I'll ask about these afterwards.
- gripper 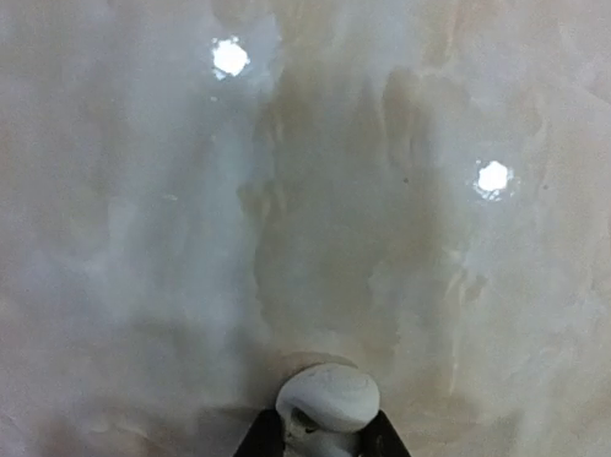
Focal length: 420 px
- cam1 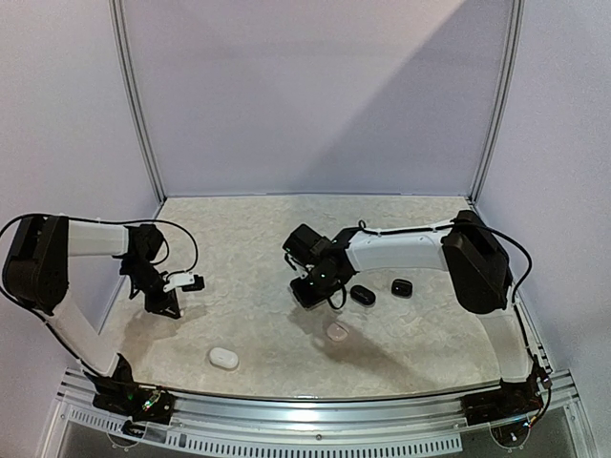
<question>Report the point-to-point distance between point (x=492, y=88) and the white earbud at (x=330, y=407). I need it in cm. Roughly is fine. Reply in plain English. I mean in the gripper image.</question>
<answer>Point (x=492, y=88) and the white earbud at (x=330, y=407) are 8 cm apart.</answer>
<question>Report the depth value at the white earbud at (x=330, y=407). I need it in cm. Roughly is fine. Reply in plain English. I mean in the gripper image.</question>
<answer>The range from the camera to the white earbud at (x=330, y=407) is 9 cm.</answer>
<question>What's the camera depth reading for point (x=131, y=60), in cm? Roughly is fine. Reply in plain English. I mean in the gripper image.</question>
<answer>Measured from the camera, point (x=131, y=60) is 7 cm away.</answer>
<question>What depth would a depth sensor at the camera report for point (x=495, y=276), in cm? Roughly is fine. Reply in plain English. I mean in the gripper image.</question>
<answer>The depth of point (x=495, y=276) is 9 cm.</answer>
